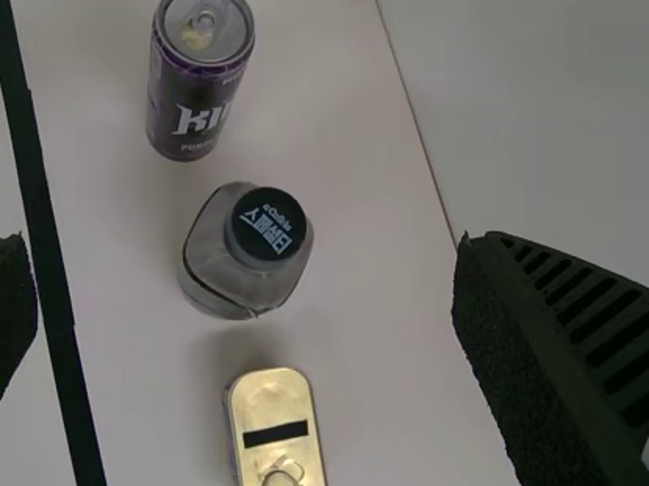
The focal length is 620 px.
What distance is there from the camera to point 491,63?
42.8cm

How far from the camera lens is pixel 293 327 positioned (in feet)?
1.513

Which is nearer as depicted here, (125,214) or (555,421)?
(555,421)

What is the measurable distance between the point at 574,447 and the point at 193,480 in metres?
0.390

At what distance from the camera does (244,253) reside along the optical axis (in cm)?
29.6

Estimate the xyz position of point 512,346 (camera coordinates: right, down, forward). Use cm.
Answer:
(2.7, 1.5, 9.1)

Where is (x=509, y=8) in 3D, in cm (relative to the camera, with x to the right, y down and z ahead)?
(12.0, -15.3, 40.0)

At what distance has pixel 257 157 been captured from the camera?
480 mm

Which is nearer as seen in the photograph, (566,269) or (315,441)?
(566,269)

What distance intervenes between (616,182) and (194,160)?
28.6cm

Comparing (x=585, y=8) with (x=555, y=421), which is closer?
(x=555, y=421)

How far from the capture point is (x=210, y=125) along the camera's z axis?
0.404 metres

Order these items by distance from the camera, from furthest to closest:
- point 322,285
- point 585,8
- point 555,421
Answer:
point 322,285 → point 585,8 → point 555,421

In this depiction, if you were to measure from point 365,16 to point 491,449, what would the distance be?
0.375 meters

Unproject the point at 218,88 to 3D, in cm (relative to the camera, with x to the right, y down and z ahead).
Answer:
(-6.1, -8.9, 34.7)

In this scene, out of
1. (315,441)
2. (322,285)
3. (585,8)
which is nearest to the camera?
(585,8)

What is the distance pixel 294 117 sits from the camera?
1.631 feet

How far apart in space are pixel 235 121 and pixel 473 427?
0.302 metres

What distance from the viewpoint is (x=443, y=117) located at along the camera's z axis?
49.5 cm

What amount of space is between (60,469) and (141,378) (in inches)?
2.96

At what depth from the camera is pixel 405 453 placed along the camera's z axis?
0.467m

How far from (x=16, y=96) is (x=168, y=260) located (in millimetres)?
166

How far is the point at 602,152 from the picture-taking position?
1.180 ft
